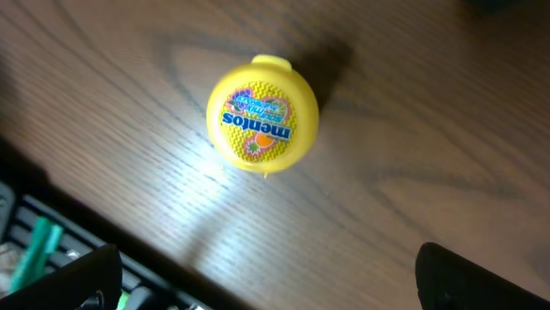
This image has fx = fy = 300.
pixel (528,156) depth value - 220 mm
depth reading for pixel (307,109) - 142 mm
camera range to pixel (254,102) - 139 mm
